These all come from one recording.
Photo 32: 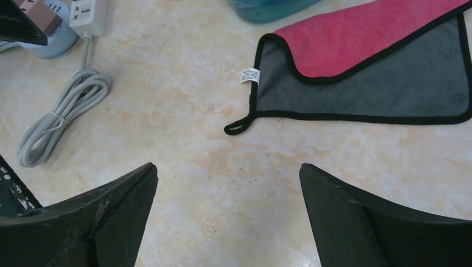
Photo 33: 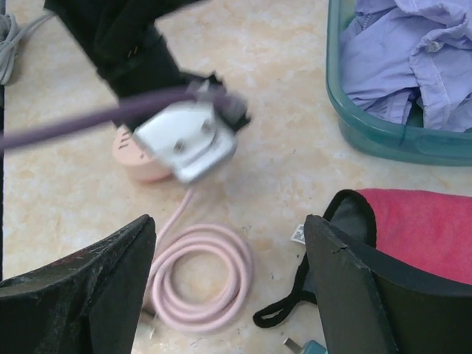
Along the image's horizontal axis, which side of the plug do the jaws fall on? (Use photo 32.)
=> right
